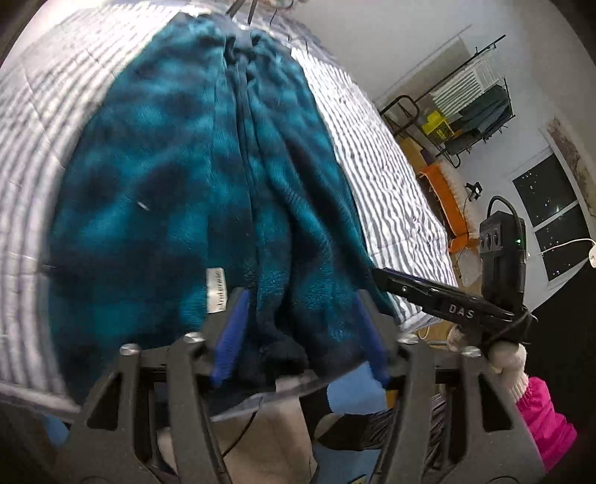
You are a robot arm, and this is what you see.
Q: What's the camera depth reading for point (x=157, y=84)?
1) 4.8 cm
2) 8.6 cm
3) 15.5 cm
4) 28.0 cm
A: 3) 15.5 cm
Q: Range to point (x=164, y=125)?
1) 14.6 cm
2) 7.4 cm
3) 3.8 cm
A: 1) 14.6 cm
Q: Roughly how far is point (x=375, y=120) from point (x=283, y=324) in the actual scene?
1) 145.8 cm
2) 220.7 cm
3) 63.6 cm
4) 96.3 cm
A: 3) 63.6 cm
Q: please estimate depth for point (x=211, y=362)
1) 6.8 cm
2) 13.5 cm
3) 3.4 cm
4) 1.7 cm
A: 1) 6.8 cm
